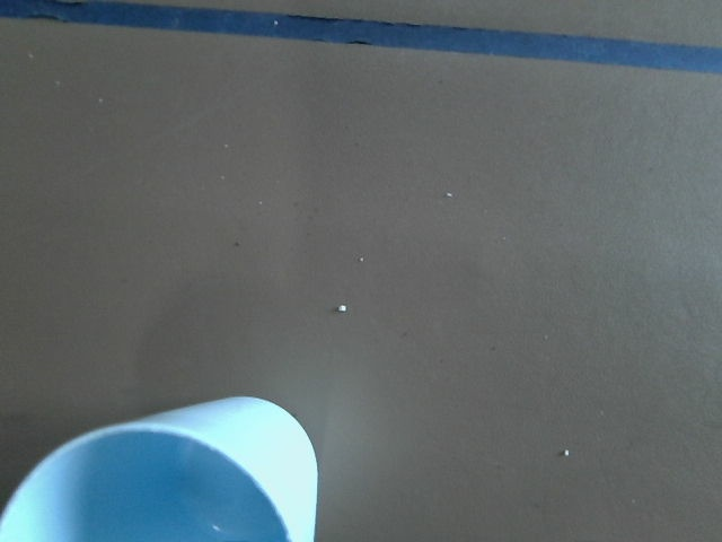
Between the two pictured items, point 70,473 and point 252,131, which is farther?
point 252,131

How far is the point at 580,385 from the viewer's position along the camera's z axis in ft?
0.65

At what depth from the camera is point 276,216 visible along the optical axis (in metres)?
0.21

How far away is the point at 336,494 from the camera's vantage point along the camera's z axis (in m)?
0.20

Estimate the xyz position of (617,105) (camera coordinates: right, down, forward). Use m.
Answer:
(0.099, -0.063, 0.202)

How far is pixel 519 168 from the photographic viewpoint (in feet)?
0.67

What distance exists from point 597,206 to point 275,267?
12.7 centimetres

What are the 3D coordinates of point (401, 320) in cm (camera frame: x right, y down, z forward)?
(1.5, 2.0, 20.4)

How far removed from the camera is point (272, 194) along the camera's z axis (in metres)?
0.21

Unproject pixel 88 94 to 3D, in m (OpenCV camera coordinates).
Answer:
(-0.113, -0.072, 0.215)

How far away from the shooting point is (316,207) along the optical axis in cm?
20.7

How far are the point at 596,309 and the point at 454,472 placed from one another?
0.08m

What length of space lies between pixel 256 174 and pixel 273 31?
59 mm

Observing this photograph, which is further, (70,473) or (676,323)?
(676,323)

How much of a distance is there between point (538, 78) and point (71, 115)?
19.0cm

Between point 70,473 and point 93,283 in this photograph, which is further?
point 93,283

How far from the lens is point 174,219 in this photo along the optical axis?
8.29 inches

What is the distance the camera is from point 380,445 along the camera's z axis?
0.20 meters

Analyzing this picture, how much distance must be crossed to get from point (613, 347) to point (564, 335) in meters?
0.02

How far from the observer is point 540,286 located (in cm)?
20.1

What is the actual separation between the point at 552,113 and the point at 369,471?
0.16m
